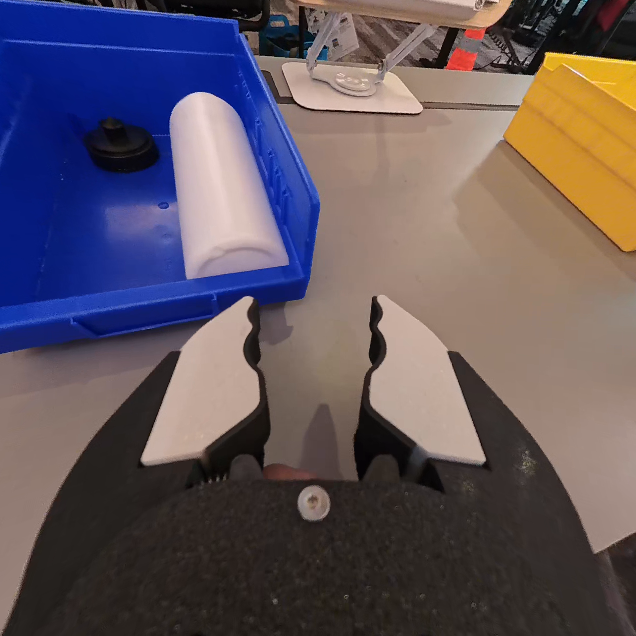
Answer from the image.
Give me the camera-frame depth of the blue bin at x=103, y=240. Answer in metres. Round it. Roughly 0.24 metres.
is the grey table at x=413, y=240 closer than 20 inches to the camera yes
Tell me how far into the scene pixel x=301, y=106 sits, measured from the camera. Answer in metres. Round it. Roughly 0.41 metres from the viewpoint.
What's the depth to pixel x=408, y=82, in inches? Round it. Roughly 20 inches from the viewpoint.
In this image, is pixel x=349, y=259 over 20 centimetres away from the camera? yes
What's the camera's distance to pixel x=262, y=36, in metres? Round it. Maybe 1.65 metres.
